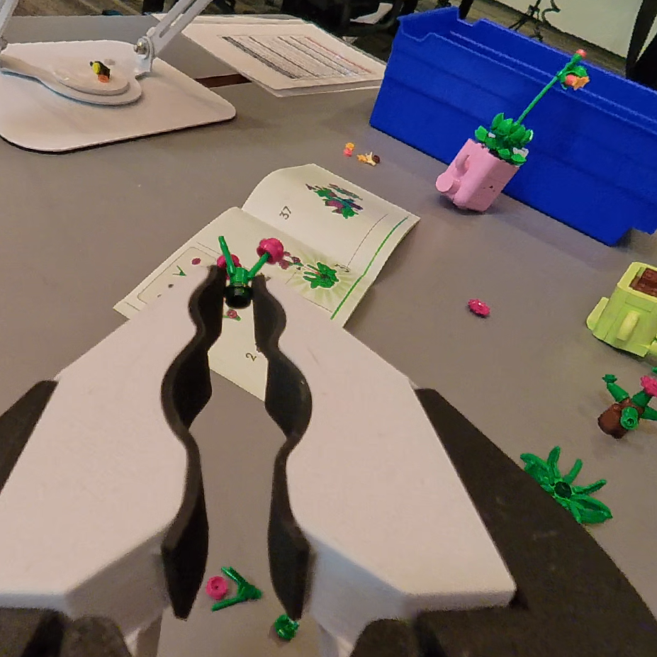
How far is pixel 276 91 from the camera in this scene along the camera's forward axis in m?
0.596

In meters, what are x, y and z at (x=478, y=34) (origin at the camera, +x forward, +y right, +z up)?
(0.712, 0.170, 0.351)

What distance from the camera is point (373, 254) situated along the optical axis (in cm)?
38.5

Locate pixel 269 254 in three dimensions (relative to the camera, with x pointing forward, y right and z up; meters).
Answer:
(0.157, -0.018, 0.021)

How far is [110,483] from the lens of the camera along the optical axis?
0.073 metres

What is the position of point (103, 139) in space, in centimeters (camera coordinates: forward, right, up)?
(39.5, -16.6, 13.8)

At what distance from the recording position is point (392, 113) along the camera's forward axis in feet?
1.953

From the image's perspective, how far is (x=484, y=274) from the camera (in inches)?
17.72

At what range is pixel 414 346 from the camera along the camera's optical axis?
0.352 metres

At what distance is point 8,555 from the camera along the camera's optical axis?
0.063 m

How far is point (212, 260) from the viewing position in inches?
12.67

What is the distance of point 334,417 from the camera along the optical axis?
89 millimetres
